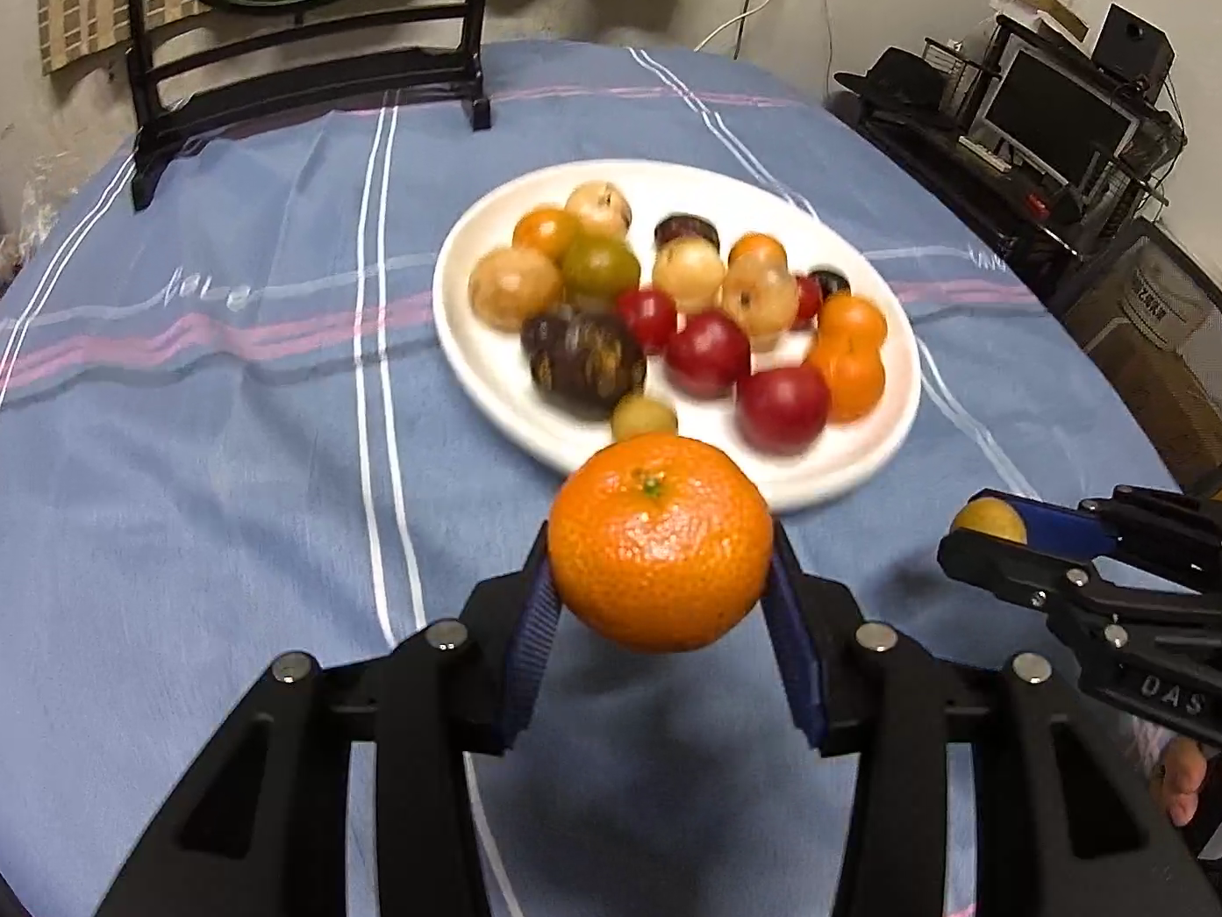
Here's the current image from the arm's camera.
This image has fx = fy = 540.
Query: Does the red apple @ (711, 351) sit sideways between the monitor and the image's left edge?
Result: yes
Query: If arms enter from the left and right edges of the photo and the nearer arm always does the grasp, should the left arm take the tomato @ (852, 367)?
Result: no
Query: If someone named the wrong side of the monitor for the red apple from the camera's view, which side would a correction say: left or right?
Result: left
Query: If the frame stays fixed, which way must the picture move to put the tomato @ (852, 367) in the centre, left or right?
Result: left
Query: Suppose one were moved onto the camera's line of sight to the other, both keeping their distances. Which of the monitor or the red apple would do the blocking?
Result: the red apple
